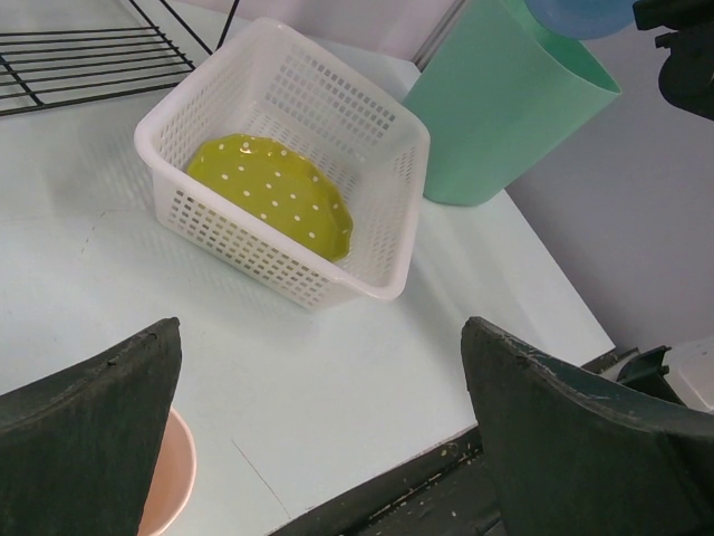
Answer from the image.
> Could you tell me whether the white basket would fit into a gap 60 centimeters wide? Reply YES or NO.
YES.
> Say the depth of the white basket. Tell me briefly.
64.6 centimeters from the camera.
